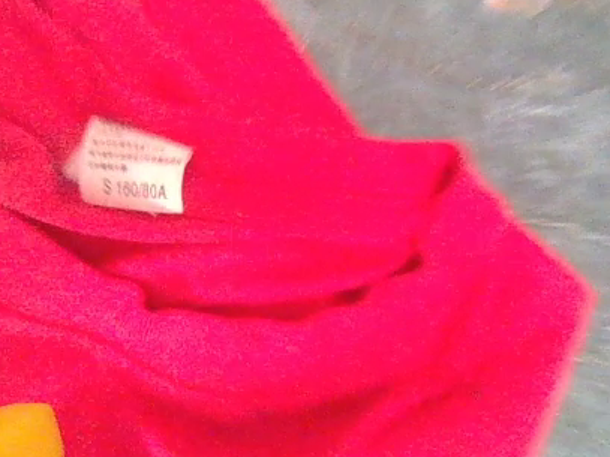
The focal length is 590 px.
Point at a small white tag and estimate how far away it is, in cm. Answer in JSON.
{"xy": [125, 168], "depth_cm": 13.1}
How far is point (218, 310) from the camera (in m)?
0.147
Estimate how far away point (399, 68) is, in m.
0.208
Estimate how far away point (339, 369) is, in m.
0.152
